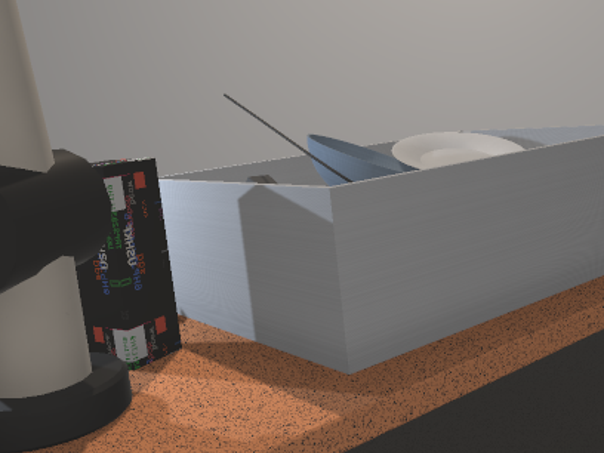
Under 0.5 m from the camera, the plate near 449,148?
nope

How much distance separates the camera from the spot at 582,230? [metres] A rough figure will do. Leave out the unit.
0.87

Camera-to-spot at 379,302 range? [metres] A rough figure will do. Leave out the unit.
0.69

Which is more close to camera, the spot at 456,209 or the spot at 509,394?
spot at 456,209

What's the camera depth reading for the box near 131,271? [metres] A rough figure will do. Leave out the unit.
0.76

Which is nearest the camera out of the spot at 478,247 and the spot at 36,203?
spot at 36,203

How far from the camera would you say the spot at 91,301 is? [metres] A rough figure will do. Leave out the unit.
0.78

